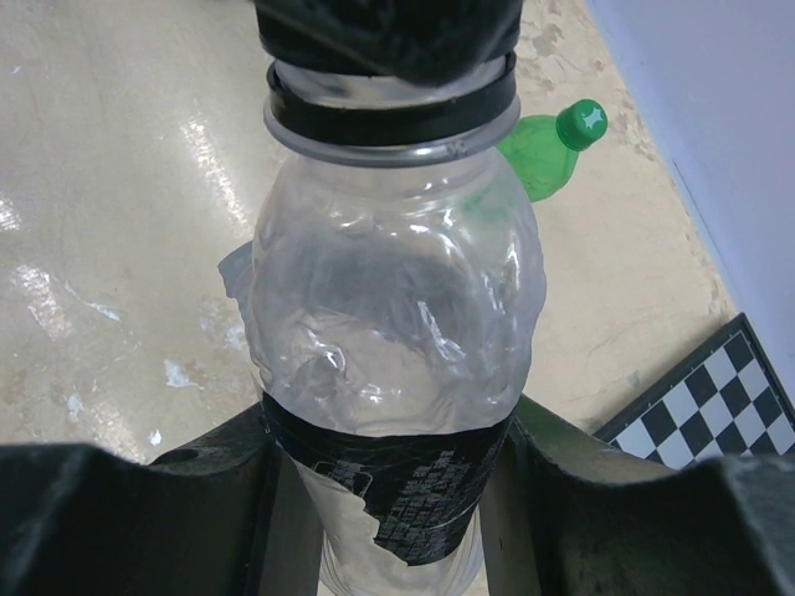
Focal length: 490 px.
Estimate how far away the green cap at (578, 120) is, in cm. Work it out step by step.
Real span: about 2.9 cm
Edge pixels: (569, 107), (594, 141)
Span in pixels = sqrt((594 - 569)^2 + (141 - 107)^2) = 42 px
Depth = focal length * real span / span in pixels = 490 * 2.9 / 42 = 33.8 cm
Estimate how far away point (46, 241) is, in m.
0.355
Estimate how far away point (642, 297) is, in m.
0.528
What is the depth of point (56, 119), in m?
0.368
